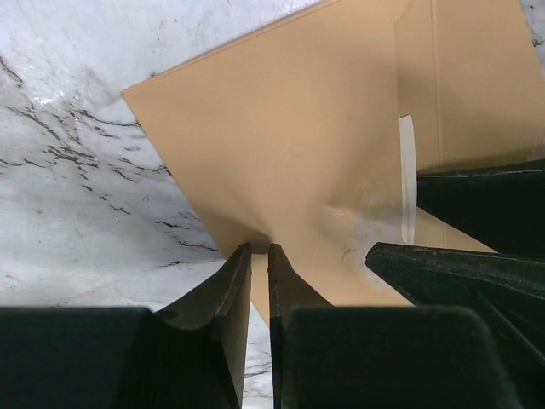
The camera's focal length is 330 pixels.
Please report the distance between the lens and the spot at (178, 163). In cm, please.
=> approximately 12.2 centimetres
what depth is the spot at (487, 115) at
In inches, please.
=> approximately 5.8 inches
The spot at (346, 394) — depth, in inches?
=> approximately 1.3 inches
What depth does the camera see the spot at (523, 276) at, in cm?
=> approximately 9.4 centimetres
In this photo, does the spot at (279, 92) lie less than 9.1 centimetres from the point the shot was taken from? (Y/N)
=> N
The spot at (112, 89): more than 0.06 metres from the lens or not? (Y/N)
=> Y
